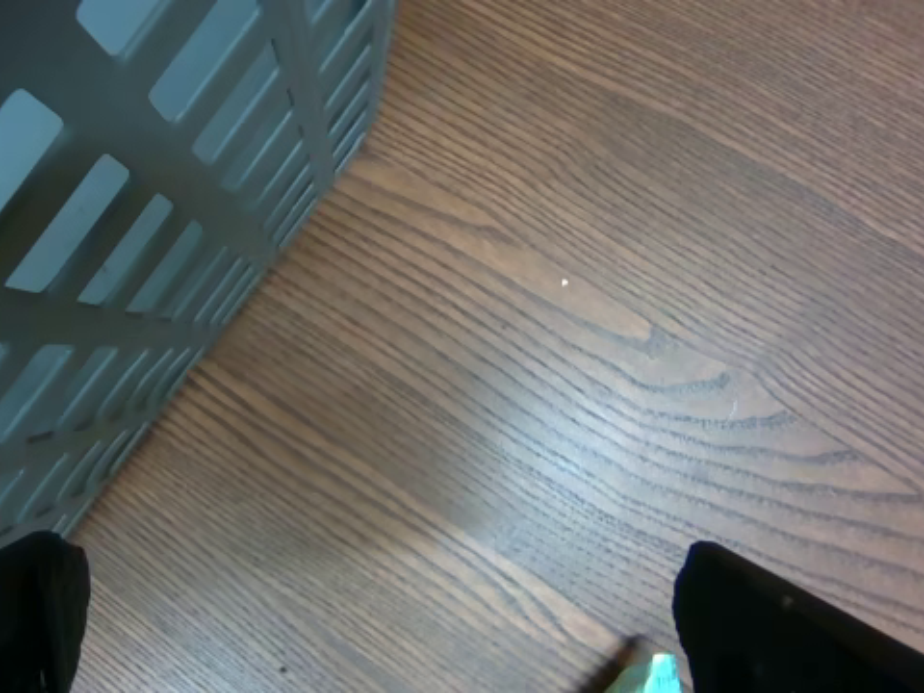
Input: Across and up/down, how far is the grey slotted basket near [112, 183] from where the TCP is pointing? Give it in cm. No need to be exact.
Output: Left: 5 cm, then up: 5 cm
Input: How much more forward travel do the fingers need to be level with the grey slotted basket? Give it in cm. No need to be exact.
Output: 5 cm
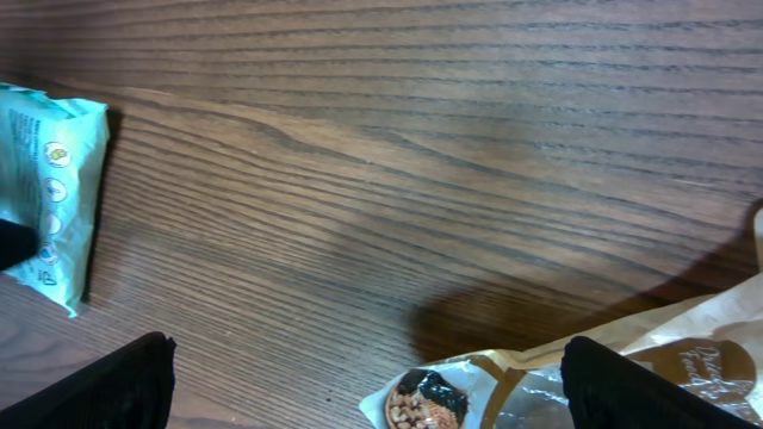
Input: Across and up/down, how far is the teal packet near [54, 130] from where the TCP is pointing? Give it in cm. No need to be exact.
Output: Left: 16 cm, then up: 3 cm
Input: How much more forward travel do the fingers need to be level with the teal packet? Give it in cm. No need to be exact.
Output: 11 cm
